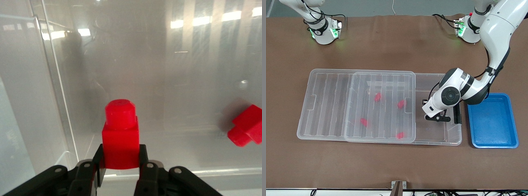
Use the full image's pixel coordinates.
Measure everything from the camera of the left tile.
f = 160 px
### length the red block at 120,138 please
Measure in cm. Tell me briefly.
Somewhere around 6.2 centimetres.

### With the gripper opened to 2.1 centimetres, will the red block at 120,138 fit between the fingers? Write 1 for yes and 0 for no.
0

### depth from camera for the red block at 120,138
Measure in cm. Tell me briefly.
Approximately 13.4 centimetres.

